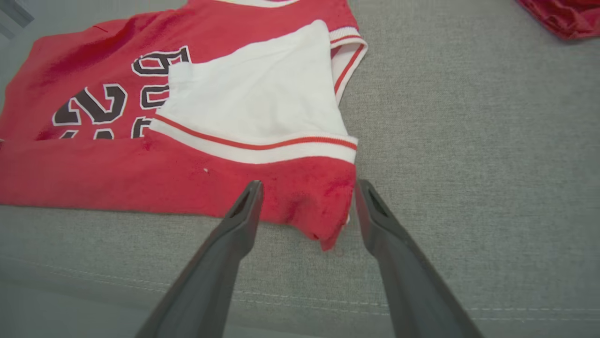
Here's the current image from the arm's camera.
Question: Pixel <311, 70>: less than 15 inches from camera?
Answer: yes

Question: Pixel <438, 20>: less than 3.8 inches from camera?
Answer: no

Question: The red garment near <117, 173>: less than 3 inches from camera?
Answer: no

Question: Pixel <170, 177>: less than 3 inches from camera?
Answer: no

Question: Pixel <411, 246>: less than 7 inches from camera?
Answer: yes

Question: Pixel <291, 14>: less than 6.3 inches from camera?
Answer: no

